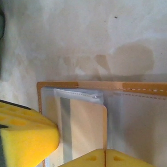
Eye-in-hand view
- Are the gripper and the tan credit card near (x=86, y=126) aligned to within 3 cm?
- yes
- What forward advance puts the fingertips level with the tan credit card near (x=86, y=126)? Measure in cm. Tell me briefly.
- Estimated 2.0 cm.
